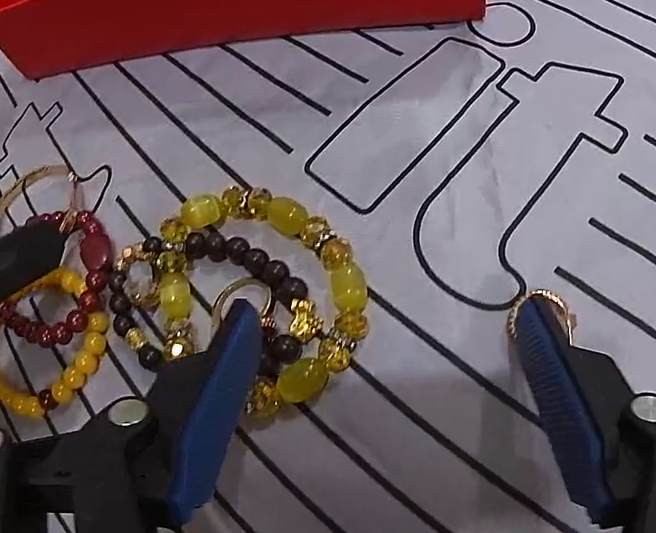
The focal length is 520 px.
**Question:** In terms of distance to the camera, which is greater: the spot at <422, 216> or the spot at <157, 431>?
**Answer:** the spot at <422, 216>

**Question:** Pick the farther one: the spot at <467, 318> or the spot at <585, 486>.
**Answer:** the spot at <467, 318>

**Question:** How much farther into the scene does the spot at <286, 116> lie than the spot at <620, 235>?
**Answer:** 0.047 m

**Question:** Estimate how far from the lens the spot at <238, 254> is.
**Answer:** 0.160 m

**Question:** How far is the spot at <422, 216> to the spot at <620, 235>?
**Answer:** 0.059 m

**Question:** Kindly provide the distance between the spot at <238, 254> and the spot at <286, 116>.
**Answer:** 0.054 m

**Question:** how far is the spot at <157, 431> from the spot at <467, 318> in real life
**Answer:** 0.088 m

